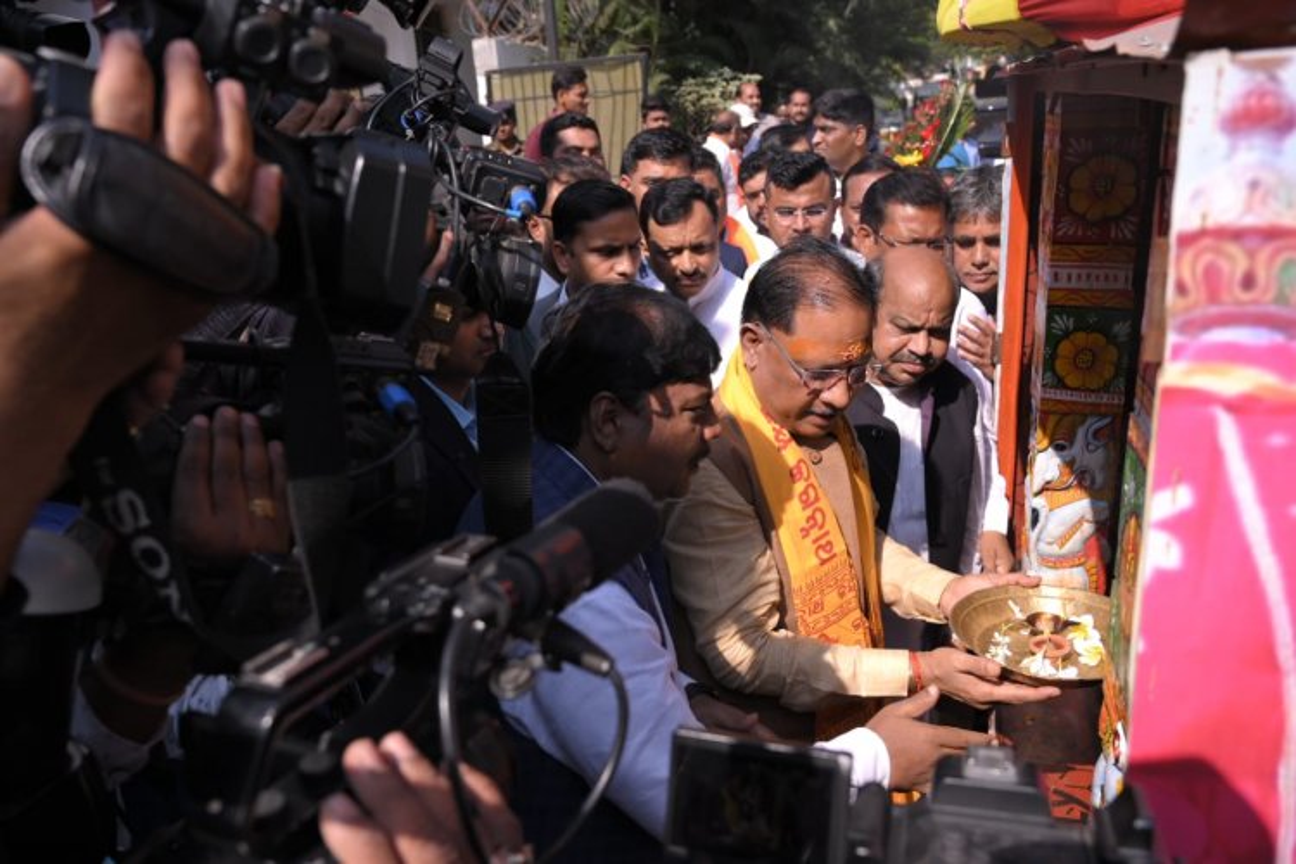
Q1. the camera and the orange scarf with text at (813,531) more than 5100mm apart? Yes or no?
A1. no

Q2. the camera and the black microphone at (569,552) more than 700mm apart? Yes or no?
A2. yes

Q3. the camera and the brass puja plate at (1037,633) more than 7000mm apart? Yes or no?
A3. no

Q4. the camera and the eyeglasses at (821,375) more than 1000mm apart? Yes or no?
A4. yes

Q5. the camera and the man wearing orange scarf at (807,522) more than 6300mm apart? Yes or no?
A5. no

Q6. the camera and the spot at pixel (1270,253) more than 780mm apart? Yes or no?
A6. yes

